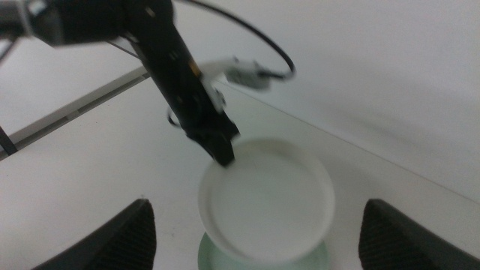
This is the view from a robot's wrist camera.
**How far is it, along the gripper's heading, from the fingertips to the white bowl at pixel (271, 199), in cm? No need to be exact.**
31 cm.

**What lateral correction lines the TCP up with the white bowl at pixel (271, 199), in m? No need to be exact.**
Right: 0.03 m.

